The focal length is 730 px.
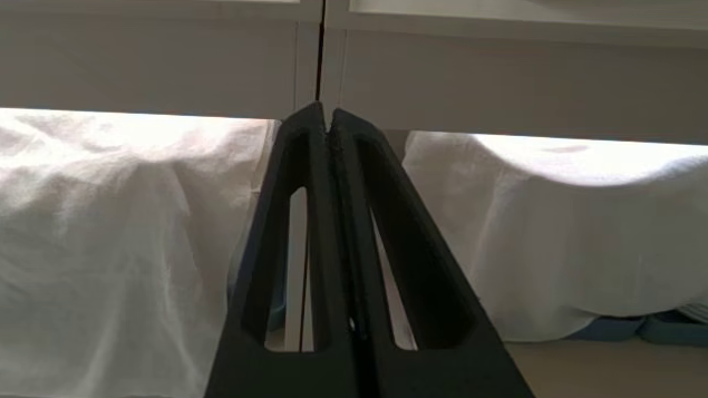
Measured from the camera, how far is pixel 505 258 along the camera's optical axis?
31.83 inches

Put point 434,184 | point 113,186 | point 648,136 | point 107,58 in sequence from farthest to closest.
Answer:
point 434,184, point 113,186, point 648,136, point 107,58

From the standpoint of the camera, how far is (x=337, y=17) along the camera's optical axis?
0.465 m

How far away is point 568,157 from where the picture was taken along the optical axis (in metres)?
0.770

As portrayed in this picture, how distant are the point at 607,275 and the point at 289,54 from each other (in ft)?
1.616

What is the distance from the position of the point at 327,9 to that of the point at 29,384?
0.593 m

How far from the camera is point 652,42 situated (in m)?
0.487

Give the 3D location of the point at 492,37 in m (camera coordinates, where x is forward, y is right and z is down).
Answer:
(0.482, 0.088, -0.105)

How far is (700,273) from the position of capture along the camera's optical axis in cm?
82.8

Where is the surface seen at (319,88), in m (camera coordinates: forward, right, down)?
(0.527, -0.026, -0.080)

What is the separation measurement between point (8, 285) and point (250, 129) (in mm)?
328

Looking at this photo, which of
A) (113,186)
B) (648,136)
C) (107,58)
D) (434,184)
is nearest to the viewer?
(107,58)

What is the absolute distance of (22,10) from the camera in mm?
454

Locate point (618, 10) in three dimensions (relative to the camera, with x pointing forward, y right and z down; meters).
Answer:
(0.488, 0.169, -0.122)

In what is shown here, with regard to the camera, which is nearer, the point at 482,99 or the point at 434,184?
the point at 482,99

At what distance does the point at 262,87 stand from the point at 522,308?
18.17 inches

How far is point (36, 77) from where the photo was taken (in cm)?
49.7

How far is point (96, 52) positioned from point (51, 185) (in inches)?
12.77

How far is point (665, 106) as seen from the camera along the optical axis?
0.532 m

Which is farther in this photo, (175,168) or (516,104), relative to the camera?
(175,168)

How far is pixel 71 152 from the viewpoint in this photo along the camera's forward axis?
2.542ft

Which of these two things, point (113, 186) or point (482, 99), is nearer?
point (482, 99)

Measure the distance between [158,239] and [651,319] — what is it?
58.0 centimetres
